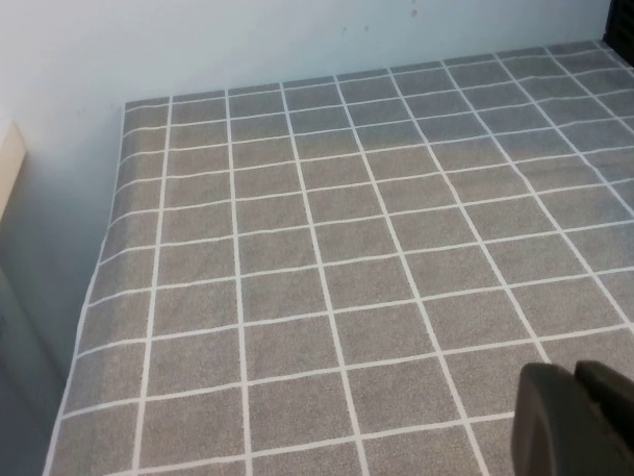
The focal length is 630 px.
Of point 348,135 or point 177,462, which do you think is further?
point 348,135

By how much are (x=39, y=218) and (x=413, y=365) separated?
46.4 cm

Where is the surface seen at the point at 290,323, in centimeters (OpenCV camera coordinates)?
(-1.5, 4.8, 35.2)

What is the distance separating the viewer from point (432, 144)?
48.6 centimetres

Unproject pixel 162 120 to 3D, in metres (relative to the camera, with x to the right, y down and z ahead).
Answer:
(-0.133, -0.102, 0.548)

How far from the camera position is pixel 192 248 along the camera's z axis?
409 mm

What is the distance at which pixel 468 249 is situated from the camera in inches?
15.35

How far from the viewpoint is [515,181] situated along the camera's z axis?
0.441 meters

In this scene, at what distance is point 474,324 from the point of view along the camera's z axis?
0.342 m

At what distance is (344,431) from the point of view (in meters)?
0.296

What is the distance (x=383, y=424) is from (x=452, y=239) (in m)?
0.145

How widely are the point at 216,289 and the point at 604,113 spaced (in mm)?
340

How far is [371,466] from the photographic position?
11.09 inches

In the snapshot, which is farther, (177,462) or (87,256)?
(87,256)

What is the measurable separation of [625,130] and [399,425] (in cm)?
31.6

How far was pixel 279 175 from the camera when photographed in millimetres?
468

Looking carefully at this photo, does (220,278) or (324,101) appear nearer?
(220,278)

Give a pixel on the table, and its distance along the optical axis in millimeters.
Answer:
[303, 253], 397 millimeters
